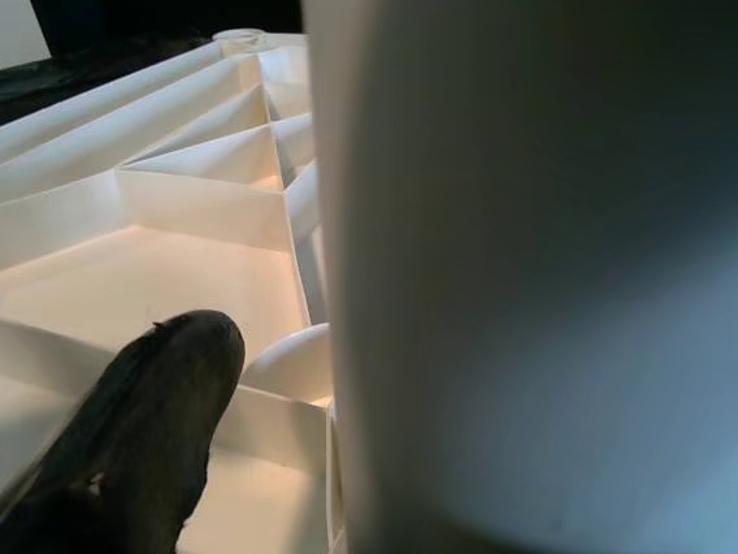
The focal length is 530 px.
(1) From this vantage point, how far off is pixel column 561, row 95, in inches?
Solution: The depth is 1.8 in.
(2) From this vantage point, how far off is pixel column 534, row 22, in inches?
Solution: The depth is 1.9 in.
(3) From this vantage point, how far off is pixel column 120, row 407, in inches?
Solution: The depth is 2.5 in.
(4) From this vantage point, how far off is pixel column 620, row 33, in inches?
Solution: The depth is 1.8 in.
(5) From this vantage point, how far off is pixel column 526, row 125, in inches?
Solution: The depth is 1.7 in.
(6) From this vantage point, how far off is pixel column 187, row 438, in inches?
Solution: The depth is 2.8 in.
